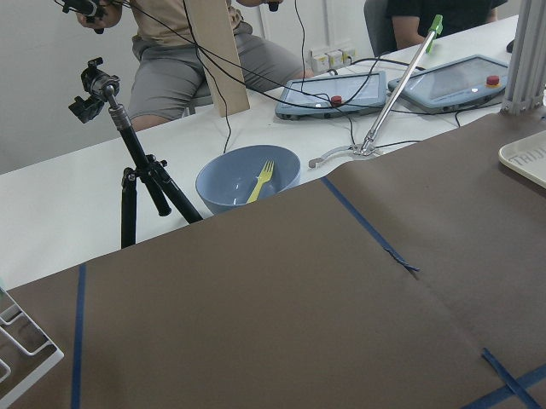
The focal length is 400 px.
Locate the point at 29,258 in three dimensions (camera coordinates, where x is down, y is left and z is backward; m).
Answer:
(0.104, 0.490, -0.795)

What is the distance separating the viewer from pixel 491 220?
20.35 inches

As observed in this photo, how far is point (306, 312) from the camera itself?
0.457 m

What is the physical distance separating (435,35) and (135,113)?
94.3 cm

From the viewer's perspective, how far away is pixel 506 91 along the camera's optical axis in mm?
692

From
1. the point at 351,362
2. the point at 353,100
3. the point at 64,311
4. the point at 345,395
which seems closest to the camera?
the point at 345,395

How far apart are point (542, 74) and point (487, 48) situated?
63.8 cm

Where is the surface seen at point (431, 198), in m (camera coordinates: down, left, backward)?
(-0.011, -0.226, -0.568)

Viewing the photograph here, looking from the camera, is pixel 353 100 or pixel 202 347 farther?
pixel 353 100

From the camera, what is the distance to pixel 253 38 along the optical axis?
141.8cm

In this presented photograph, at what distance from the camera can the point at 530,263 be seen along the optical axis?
45.3 cm

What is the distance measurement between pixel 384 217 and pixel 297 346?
0.228m

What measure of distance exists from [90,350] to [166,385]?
0.387 feet

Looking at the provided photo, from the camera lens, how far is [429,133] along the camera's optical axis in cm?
89.6

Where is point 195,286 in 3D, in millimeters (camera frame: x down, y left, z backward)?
(104, 101, -517)

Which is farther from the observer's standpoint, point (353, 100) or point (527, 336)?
point (353, 100)

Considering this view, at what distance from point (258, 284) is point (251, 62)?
1055 mm

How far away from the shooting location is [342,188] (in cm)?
62.3

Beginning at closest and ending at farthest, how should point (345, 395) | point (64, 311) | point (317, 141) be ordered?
point (345, 395) → point (64, 311) → point (317, 141)

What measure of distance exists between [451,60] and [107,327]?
3.852 ft

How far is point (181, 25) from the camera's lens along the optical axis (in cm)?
136.8

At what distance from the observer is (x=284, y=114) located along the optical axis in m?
1.063

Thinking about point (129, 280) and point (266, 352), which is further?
point (129, 280)
